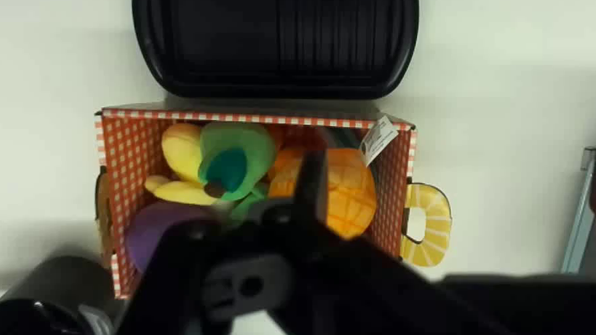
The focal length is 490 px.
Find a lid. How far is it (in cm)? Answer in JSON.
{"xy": [275, 9], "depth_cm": 46.6}
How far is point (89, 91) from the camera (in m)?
0.486
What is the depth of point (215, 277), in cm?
10.1
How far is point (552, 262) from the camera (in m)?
0.574
